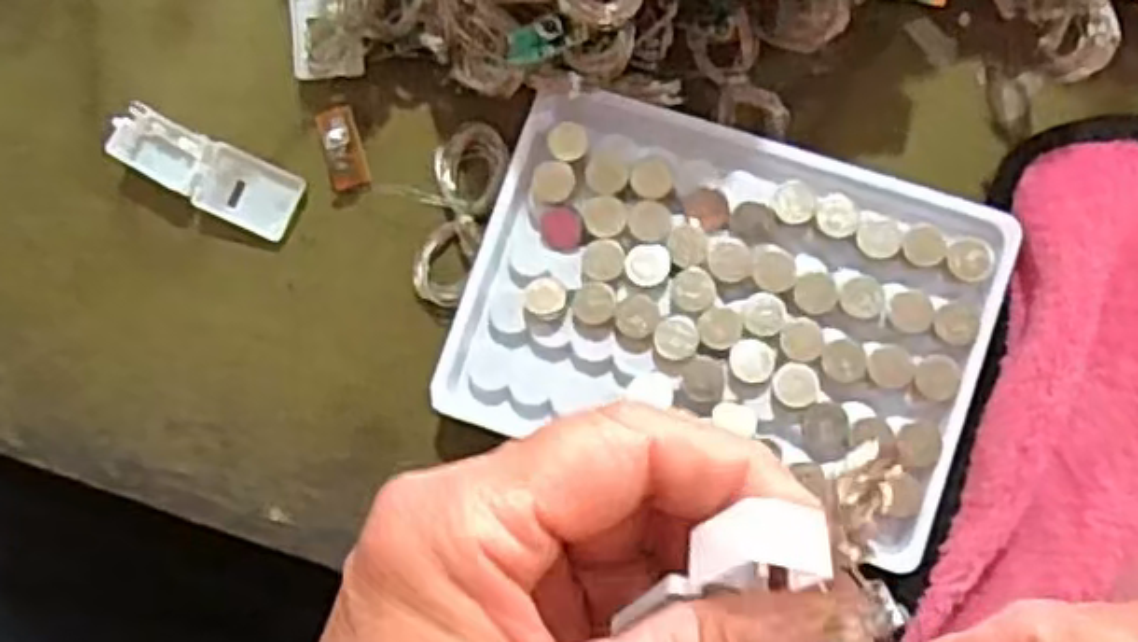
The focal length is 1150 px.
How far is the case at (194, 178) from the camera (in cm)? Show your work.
Endpoints: (110, 122), (297, 209)
Physical size ≈ 5.9 cm
Size in pixels = √((297 − 110)² + (209 − 122)²) = 206 px
Distance from the camera = focal length × physical size ÷ size in pixels = 1150 × 5.9 ÷ 206 = 32.9 cm
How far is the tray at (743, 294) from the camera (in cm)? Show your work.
Endpoints: (484, 229), (971, 398)
Physical size ≈ 13.3 cm
Size in pixels = √((971 − 484)² + (398 − 229)²) = 515 px
Distance from the camera = focal length × physical size ÷ size in pixels = 1150 × 13.3 ÷ 515 = 29.7 cm
